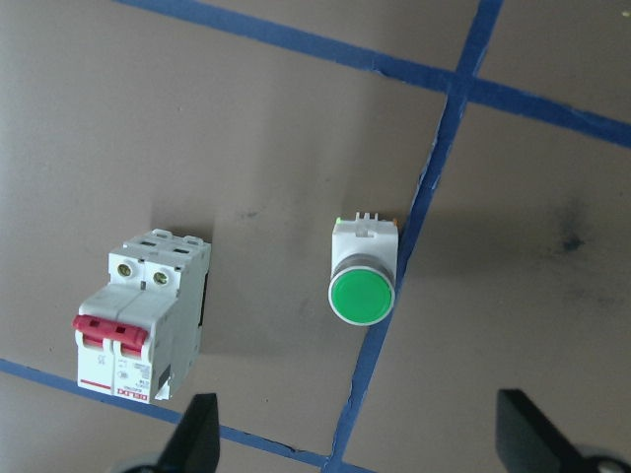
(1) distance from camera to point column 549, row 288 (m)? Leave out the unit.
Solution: 0.238
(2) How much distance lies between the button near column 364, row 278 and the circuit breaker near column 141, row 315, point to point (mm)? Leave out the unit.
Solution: 99
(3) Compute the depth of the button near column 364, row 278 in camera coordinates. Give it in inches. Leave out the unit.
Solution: 7.2
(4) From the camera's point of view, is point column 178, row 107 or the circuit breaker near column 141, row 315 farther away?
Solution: point column 178, row 107
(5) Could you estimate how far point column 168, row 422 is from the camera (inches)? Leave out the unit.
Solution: 11.7
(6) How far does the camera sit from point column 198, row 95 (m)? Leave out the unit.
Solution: 0.230
